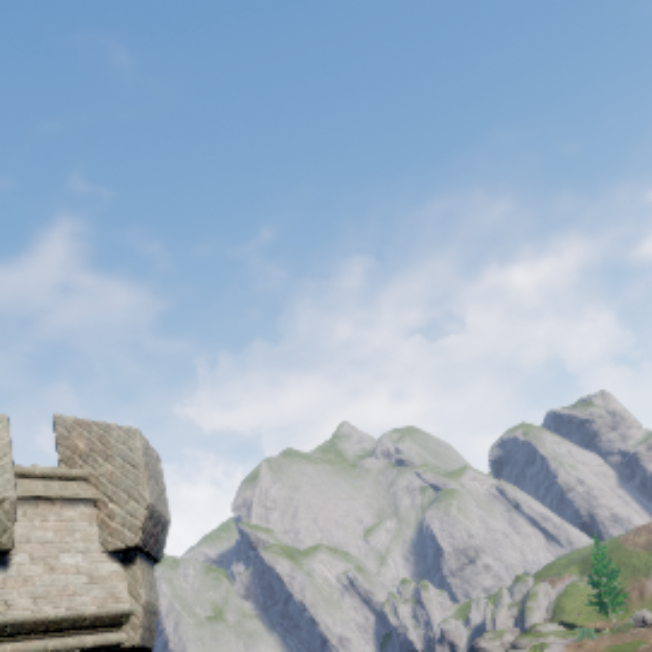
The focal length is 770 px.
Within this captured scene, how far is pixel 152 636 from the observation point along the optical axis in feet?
36.1

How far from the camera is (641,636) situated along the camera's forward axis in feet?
205

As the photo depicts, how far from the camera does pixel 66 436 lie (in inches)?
457

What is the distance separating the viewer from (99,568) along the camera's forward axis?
10.6 meters

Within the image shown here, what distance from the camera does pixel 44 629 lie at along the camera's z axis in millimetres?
9675

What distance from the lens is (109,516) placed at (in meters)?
11.0
